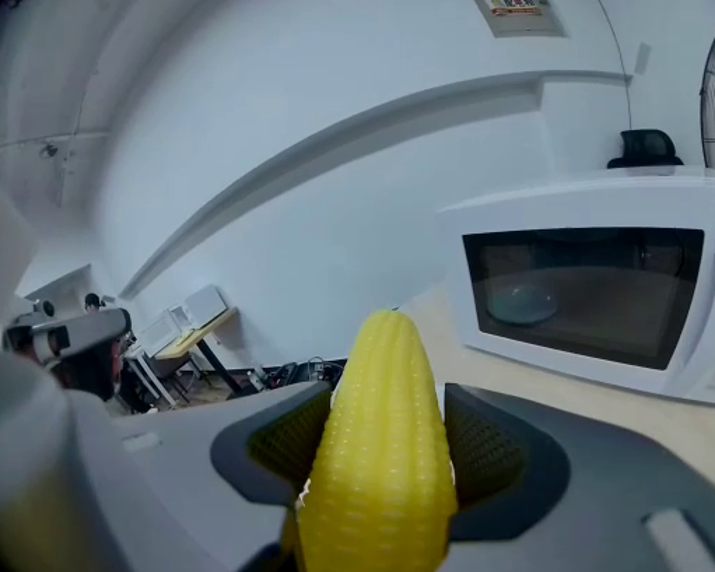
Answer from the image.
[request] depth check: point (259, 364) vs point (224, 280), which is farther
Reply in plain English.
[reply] When point (259, 364) and point (224, 280) are compared by camera distance, the farther is point (259, 364).
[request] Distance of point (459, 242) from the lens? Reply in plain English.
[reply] The depth of point (459, 242) is 26.3 centimeters.
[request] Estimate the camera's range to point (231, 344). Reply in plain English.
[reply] The depth at point (231, 344) is 196.3 centimeters.
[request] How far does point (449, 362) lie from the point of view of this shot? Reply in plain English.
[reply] Looking through the camera, point (449, 362) is about 34.0 centimeters away.
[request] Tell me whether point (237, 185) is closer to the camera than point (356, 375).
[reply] No
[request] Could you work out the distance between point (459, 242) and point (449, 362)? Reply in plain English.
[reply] Measured point to point, point (459, 242) and point (449, 362) are 21.4 centimeters apart.
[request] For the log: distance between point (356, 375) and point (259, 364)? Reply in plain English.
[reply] The estimated distance from point (259, 364) to point (356, 375) is 222.4 centimeters.
